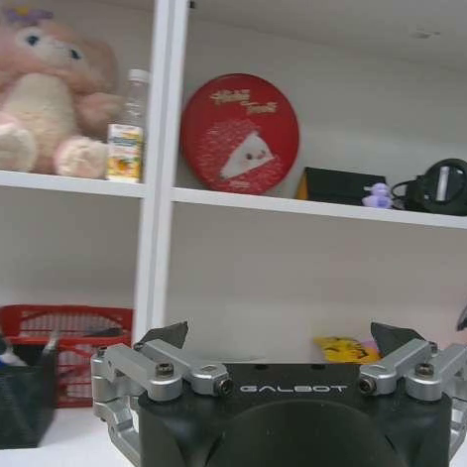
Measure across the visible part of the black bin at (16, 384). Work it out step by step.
Actual span: about 12.5 cm
Opposite edges: (16, 346), (16, 447)
Apparent span = 447 - 346 = 101 px
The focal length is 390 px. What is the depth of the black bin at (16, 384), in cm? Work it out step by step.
Depth = focal length * actual span / apparent span = 390 * 12.5 / 101 = 48.3 cm
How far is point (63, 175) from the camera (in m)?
0.51
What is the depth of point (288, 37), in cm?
73.2
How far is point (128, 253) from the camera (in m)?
0.71
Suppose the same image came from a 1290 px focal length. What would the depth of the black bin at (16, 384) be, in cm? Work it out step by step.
Depth = focal length * actual span / apparent span = 1290 * 12.5 / 101 = 159.7 cm
